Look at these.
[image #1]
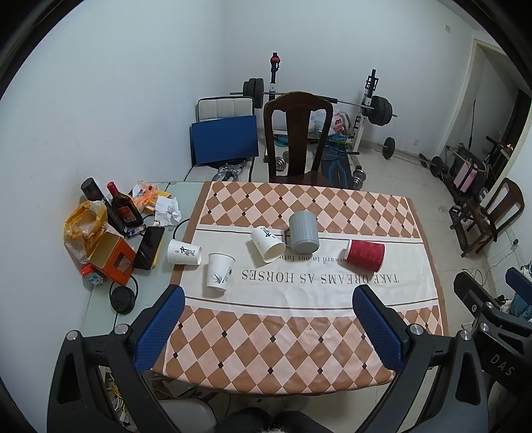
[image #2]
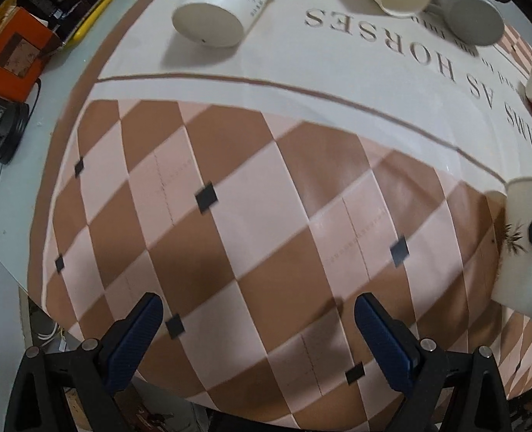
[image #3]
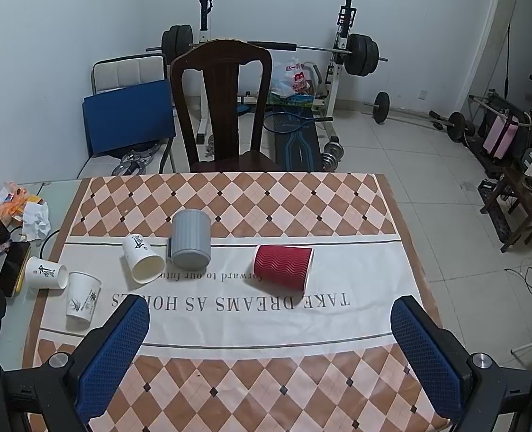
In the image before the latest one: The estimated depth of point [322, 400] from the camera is 12.0 cm.
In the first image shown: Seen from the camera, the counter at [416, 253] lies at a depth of 50.1 cm.
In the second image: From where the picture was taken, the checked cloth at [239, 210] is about 13.6 cm away.
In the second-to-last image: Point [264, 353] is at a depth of 12.6 cm.
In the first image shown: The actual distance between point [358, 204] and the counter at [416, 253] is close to 24.9 cm.
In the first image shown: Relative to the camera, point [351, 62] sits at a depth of 136.4 cm.
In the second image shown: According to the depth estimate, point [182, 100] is 14.7 cm from the camera.
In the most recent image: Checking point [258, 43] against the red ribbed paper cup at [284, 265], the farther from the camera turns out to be point [258, 43].
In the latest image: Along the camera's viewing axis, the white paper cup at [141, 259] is 44.2 cm out.
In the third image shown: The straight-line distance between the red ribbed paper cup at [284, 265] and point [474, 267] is 141.3 cm.
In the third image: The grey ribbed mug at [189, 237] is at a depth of 46.9 cm.
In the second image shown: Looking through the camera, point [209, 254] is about 13.4 cm away.
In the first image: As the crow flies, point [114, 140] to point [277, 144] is 173.3 cm.
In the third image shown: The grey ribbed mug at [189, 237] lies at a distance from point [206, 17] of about 159.9 cm.
